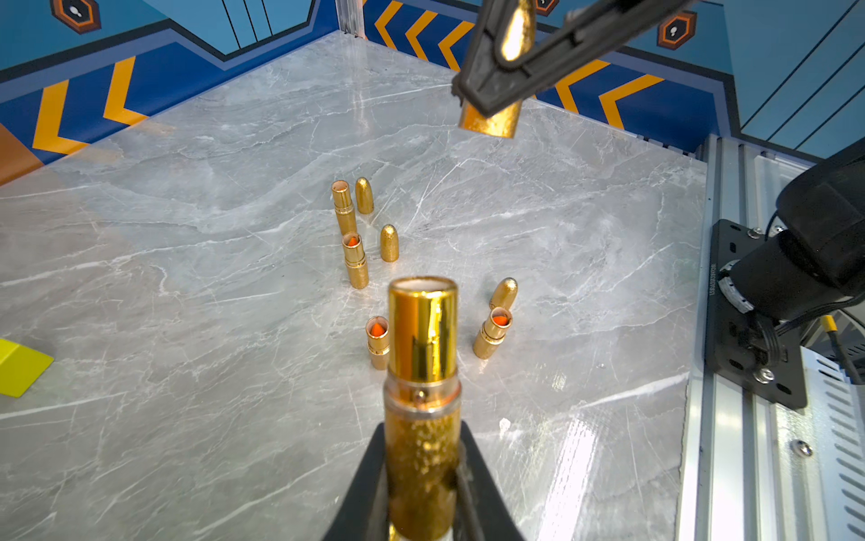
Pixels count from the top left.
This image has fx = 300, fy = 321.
Could a parallel gripper set to 1.1 inches close around the gold cap at [421, 295]? (Y/N)
Answer: Y
What depth does the camera see the bullet-shaped cap at [389, 241] at? Reply in plain English.
Answer: The camera's distance to the bullet-shaped cap at [389, 241] comes out to 11.6 inches.
Judging from the image, how far is the bullet-shaped cap at [389, 241] from the gold cap at [421, 295]? Reply in plain English.
Answer: Taking depth into account, the bullet-shaped cap at [389, 241] and the gold cap at [421, 295] are 9.2 inches apart.
